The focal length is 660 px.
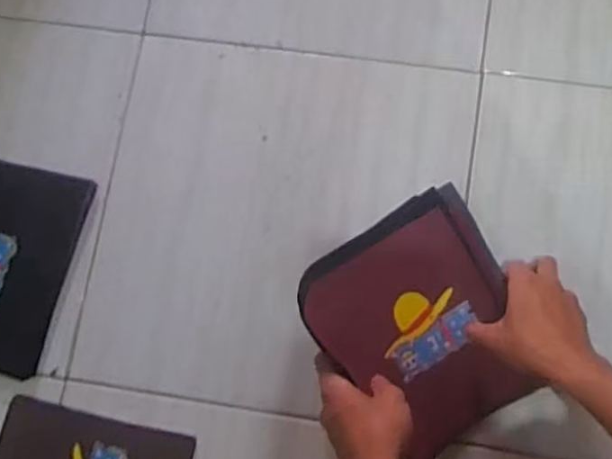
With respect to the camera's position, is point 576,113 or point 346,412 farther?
point 576,113

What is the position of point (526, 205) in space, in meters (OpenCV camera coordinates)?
(0.239, -0.026, 0.690)

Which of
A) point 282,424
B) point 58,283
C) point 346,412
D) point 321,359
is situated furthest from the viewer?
point 58,283

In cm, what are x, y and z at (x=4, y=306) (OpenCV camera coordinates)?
(-32.5, 8.3, 76.3)

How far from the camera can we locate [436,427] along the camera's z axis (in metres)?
0.662

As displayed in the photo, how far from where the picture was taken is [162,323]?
73.5cm

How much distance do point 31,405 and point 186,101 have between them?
0.365m

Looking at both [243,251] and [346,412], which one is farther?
[243,251]

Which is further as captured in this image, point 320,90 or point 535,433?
point 320,90

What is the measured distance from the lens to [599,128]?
2.260 feet

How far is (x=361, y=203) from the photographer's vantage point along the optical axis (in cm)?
71.9

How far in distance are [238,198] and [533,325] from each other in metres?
0.347

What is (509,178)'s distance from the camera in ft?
2.288

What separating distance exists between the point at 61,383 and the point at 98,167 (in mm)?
238

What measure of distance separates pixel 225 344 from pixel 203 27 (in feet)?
1.196

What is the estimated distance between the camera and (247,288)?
727mm

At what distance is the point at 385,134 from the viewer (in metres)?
0.727

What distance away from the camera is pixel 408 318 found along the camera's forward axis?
2.235 feet

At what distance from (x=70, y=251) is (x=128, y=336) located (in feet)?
0.389

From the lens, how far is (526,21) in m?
0.720

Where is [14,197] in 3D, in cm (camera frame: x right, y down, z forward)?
(-32.1, -3.7, 77.5)

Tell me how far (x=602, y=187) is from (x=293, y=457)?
17.01 inches

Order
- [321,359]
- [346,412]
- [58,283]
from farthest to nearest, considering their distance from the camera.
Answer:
[58,283], [321,359], [346,412]
